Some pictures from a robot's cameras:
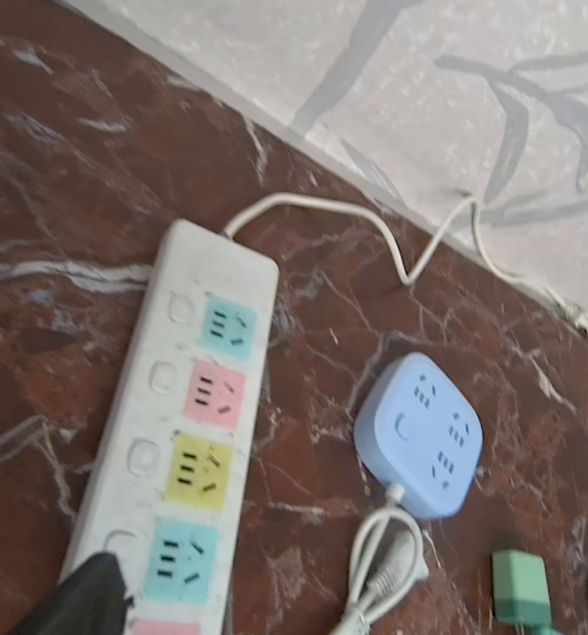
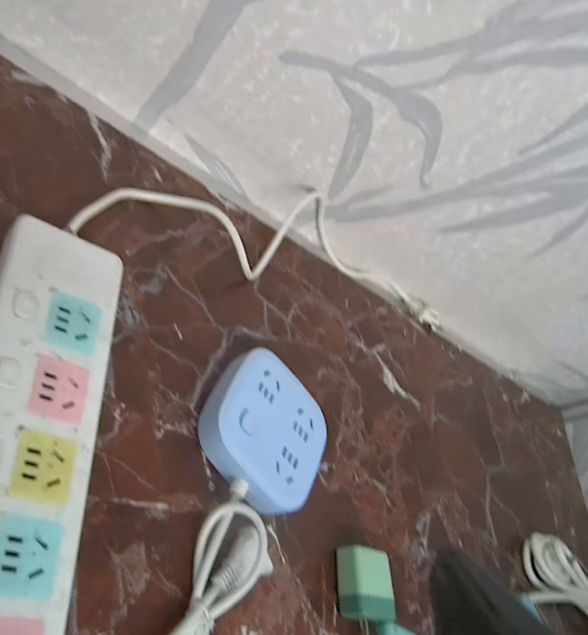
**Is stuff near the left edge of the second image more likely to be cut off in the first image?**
no

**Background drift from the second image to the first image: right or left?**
right

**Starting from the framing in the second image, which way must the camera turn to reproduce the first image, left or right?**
left

